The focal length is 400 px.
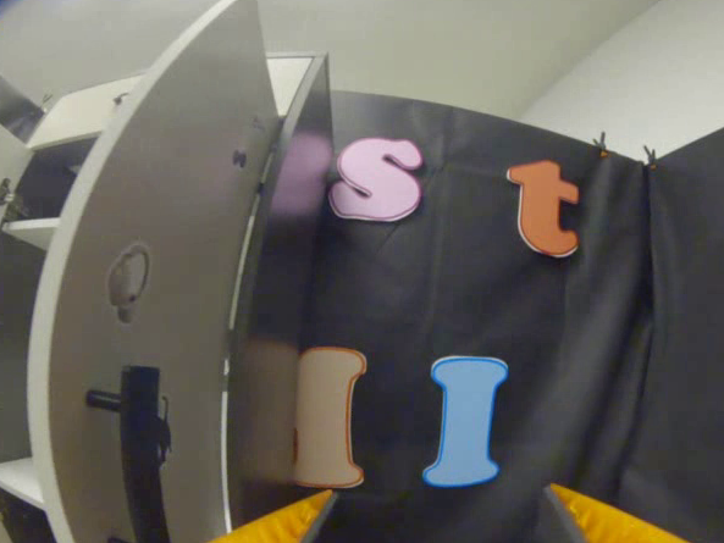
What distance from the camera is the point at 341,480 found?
689 mm

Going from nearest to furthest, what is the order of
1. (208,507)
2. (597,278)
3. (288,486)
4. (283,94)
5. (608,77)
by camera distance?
1. (208,507)
2. (283,94)
3. (288,486)
4. (597,278)
5. (608,77)

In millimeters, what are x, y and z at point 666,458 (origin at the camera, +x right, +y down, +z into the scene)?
(646, 439, 560)

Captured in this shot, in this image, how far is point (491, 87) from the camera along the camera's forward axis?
6.321 ft

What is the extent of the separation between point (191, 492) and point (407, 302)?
1.926ft

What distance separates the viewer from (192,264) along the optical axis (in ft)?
0.99

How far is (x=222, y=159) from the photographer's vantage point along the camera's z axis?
13.10 inches

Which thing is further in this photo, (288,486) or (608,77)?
(608,77)

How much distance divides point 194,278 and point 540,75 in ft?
7.12

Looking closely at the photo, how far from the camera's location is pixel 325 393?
723mm

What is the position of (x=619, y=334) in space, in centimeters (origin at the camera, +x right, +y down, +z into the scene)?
(57.7, 14.6, 73.3)

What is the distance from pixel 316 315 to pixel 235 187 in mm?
439

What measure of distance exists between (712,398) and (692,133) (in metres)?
0.82

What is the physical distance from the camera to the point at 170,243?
26.2 centimetres

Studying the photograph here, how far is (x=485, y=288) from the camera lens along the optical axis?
0.79 metres

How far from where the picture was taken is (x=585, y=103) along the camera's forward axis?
1392mm

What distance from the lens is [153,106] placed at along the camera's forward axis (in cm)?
20.4

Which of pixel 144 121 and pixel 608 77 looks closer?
pixel 144 121

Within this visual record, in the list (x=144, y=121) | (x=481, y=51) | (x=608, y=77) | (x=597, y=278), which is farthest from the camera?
(x=481, y=51)

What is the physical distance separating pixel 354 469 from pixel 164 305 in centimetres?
62.0

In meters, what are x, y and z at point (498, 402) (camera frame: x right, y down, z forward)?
(0.282, 0.307, 0.735)

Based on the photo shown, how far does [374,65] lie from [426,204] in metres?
1.53

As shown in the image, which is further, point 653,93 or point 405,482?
point 653,93
